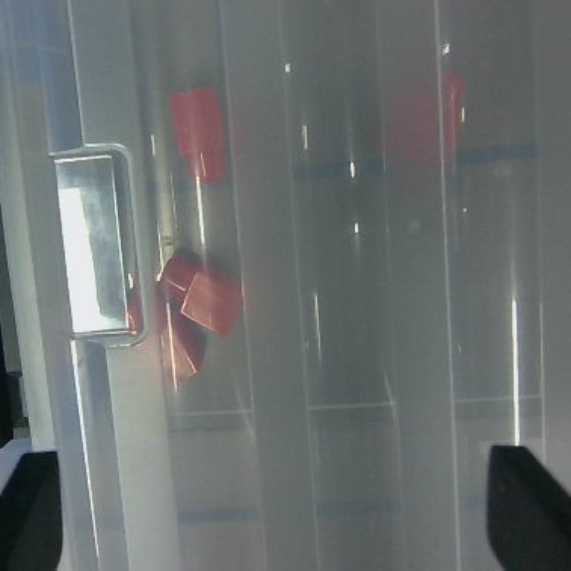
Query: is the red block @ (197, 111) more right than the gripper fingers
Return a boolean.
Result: false
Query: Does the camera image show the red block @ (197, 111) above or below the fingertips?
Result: above
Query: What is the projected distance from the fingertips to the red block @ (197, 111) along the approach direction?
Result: 11.6 in
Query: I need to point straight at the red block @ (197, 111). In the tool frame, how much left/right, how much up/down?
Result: left: 1.0 in, up: 3.5 in
